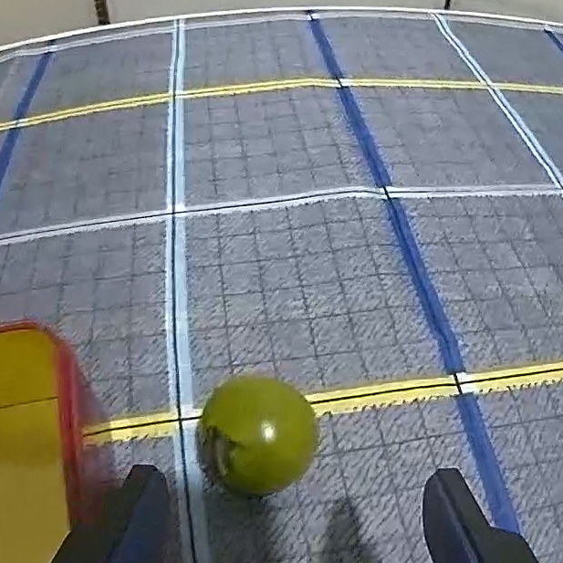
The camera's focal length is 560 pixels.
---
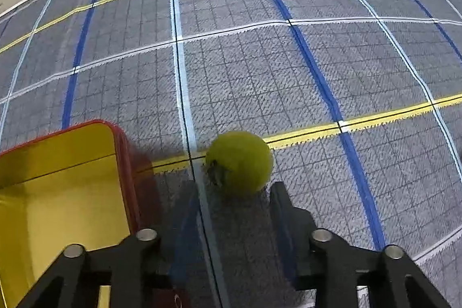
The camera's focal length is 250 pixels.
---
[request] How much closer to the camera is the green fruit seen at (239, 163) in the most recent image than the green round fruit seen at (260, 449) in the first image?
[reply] 1.6 in
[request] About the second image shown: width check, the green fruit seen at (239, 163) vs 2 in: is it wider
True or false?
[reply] False
